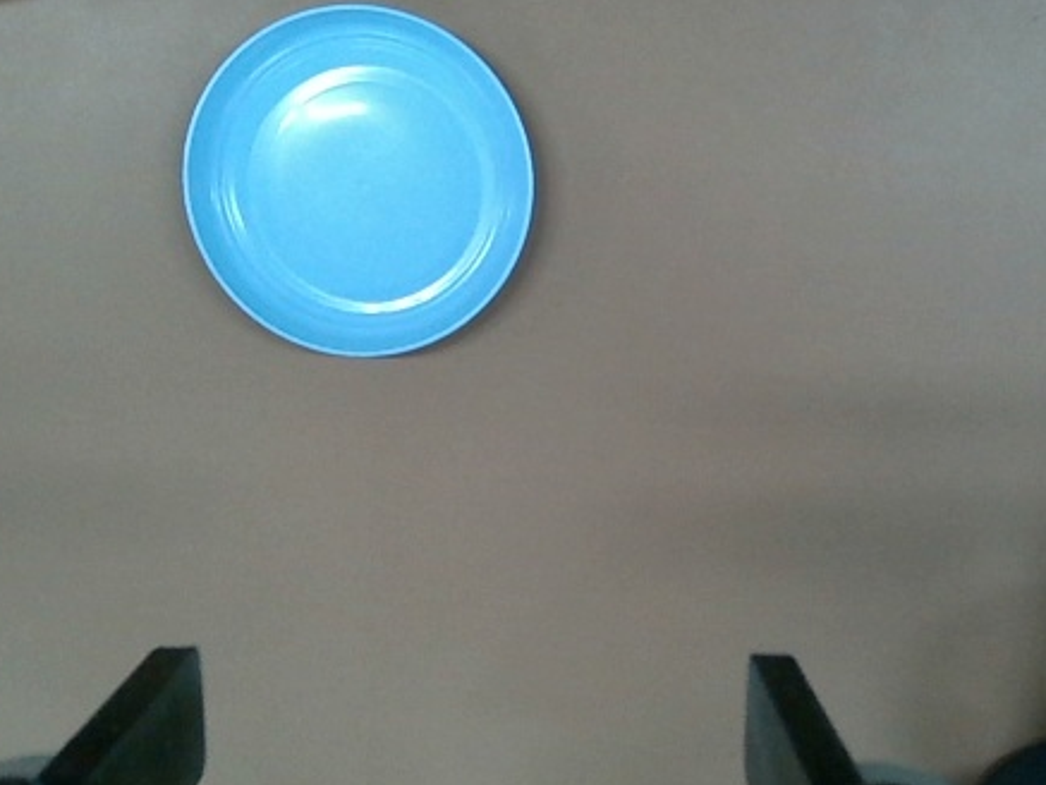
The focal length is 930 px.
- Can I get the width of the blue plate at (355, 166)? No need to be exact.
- Roughly 0.20 meters.
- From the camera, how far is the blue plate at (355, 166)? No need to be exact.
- That's 0.54 meters.
